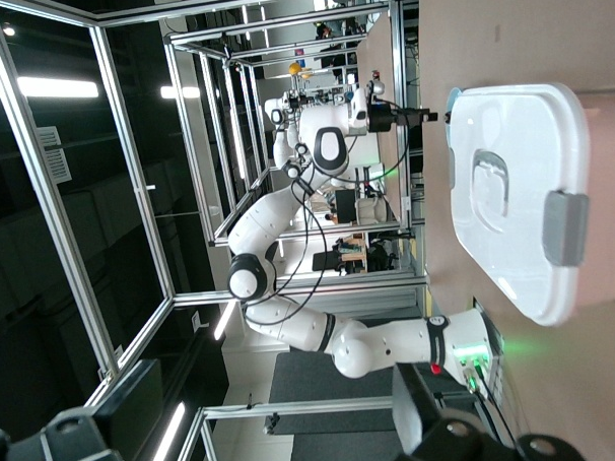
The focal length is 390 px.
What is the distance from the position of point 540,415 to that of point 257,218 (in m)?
0.718

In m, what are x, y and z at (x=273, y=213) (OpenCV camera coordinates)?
(-0.082, -0.041, 0.951)

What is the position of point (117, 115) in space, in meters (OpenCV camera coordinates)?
(-0.742, -0.449, 1.517)

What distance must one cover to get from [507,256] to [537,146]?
0.141 m

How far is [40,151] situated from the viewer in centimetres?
106.1

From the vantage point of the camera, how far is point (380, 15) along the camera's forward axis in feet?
7.673

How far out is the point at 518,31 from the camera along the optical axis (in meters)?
0.680

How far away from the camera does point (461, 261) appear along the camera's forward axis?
1.166 meters

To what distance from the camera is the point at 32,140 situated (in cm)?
104.3

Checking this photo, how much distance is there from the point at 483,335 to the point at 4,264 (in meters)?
3.120

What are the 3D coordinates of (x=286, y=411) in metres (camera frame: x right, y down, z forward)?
(-0.106, 0.921, 1.994)

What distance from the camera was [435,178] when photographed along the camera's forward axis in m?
1.369

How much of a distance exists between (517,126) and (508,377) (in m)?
0.706

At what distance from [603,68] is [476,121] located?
15.7cm

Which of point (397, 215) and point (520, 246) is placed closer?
point (520, 246)

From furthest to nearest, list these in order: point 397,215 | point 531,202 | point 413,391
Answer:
point 397,215 → point 531,202 → point 413,391

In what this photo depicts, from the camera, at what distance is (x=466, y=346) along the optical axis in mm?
955

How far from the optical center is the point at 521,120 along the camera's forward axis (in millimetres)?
389

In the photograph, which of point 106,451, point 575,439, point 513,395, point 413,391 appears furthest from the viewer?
point 513,395

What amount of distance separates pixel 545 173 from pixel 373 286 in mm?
1369

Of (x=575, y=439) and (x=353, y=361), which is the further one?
(x=353, y=361)

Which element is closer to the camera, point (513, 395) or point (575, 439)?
point (575, 439)

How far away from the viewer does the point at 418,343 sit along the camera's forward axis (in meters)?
0.986
